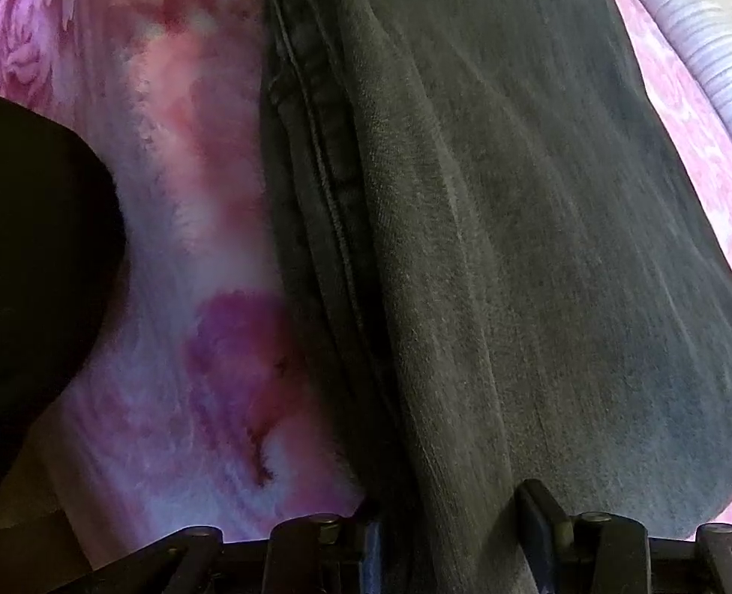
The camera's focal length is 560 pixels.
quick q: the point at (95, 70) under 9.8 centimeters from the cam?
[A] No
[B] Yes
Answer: A
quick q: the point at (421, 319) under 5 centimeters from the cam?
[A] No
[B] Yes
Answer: A
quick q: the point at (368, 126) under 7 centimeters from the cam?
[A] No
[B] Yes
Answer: A
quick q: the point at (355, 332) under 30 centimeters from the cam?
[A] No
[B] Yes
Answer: B
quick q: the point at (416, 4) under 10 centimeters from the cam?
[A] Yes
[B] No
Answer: B
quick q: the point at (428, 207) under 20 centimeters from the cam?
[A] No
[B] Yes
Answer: B
